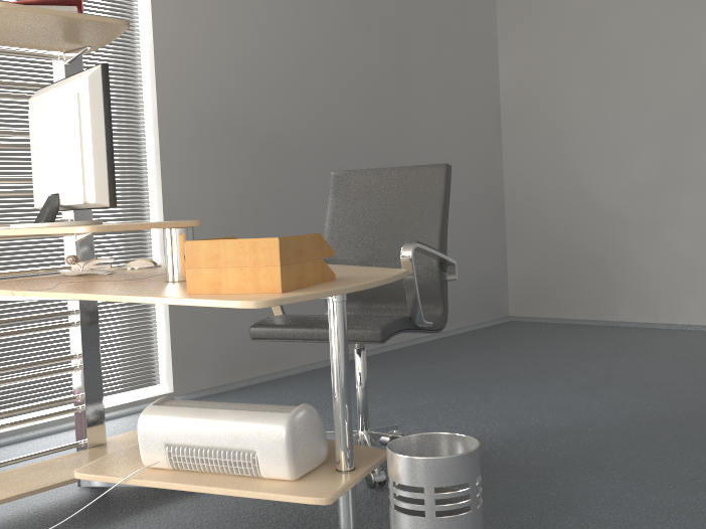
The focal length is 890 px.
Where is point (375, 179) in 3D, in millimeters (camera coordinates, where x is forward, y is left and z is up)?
(3339, -85, 319)

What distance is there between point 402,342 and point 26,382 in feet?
8.19

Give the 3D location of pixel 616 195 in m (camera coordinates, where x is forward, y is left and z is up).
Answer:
(6.03, -1.80, 0.47)

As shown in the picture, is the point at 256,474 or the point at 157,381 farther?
the point at 157,381

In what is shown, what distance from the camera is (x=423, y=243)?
289 cm

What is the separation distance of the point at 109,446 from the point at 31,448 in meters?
0.76

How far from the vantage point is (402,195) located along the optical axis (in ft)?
10.7

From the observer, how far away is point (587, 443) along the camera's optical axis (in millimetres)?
3260

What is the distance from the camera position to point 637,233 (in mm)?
5966

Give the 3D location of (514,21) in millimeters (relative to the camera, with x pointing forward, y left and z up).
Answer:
(6446, -1180, 1776)

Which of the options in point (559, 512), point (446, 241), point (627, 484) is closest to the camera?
point (559, 512)

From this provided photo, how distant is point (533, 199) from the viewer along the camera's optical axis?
646 cm

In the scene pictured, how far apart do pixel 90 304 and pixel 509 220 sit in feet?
13.6

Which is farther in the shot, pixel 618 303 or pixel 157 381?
pixel 618 303

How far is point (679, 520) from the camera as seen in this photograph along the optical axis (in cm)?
245

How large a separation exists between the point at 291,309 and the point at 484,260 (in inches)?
77.6

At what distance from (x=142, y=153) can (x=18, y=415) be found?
1319 mm

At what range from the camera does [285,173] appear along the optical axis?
194 inches

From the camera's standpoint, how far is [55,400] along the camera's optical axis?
298 cm

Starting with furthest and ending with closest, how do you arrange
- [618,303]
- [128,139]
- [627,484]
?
[618,303] > [128,139] > [627,484]

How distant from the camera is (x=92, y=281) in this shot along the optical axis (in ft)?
8.28

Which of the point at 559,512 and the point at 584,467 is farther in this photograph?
the point at 584,467

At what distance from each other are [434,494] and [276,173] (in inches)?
125
